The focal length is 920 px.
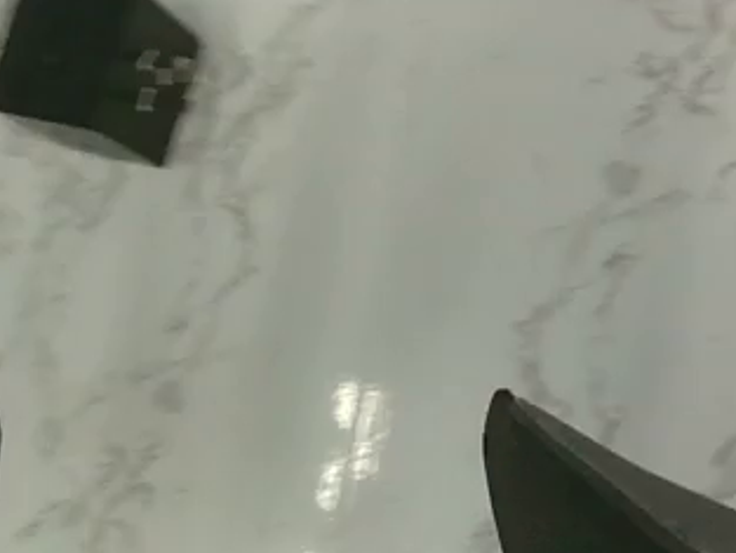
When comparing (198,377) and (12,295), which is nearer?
(198,377)

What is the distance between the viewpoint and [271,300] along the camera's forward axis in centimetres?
36.9

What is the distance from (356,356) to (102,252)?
4.97 inches

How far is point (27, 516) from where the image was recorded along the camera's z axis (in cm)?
38.5

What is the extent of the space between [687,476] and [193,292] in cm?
19.7

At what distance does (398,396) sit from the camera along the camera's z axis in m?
0.348

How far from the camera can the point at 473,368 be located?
342mm

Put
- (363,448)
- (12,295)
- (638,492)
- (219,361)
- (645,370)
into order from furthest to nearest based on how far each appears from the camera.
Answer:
(12,295)
(219,361)
(363,448)
(645,370)
(638,492)

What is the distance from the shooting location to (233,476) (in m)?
0.360

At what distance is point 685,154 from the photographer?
0.335 metres

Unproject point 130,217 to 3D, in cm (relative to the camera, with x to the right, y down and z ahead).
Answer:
(-10.4, -2.6, 39.5)

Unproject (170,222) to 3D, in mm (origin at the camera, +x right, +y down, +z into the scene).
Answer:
(-85, -23, 389)

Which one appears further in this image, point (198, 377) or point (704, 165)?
point (198, 377)

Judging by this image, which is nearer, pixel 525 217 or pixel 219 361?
pixel 525 217

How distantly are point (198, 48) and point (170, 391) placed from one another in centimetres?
14.8

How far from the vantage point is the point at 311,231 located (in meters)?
0.369

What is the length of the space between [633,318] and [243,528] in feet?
0.540

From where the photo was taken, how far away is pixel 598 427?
32.6cm

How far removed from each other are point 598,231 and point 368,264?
0.085m

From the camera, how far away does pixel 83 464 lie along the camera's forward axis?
381mm

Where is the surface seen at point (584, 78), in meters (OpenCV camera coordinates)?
(0.078, -0.072, 0.349)

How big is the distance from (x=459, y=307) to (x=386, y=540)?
0.090 metres

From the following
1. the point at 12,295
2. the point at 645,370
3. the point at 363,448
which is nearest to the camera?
the point at 645,370
